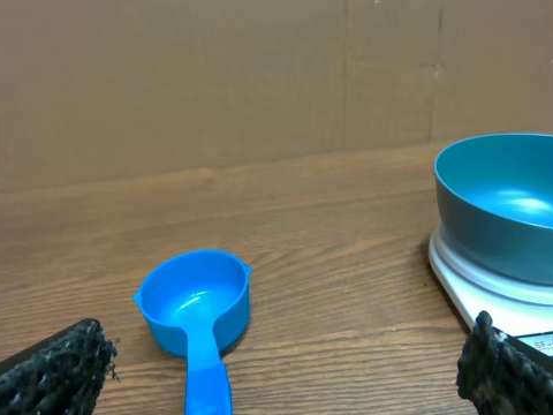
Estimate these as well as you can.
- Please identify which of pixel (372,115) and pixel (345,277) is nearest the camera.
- Pixel (345,277)
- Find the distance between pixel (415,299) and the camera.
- Approximately 12.6 in
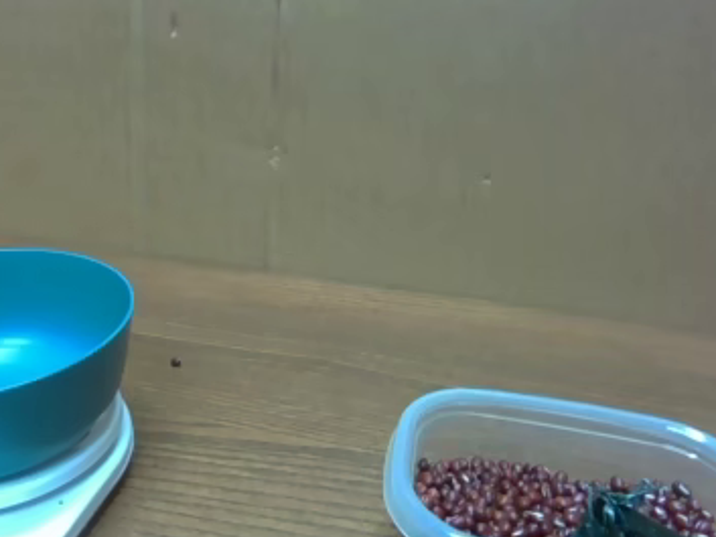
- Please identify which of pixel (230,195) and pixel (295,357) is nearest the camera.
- Pixel (295,357)
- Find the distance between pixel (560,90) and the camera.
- Approximately 22.0 in
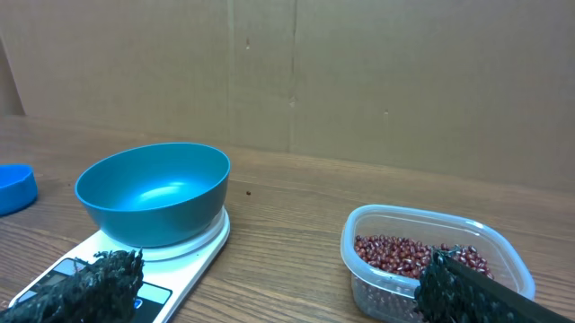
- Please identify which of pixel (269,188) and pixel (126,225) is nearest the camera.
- Pixel (126,225)
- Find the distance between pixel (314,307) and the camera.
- Approximately 11.5 in
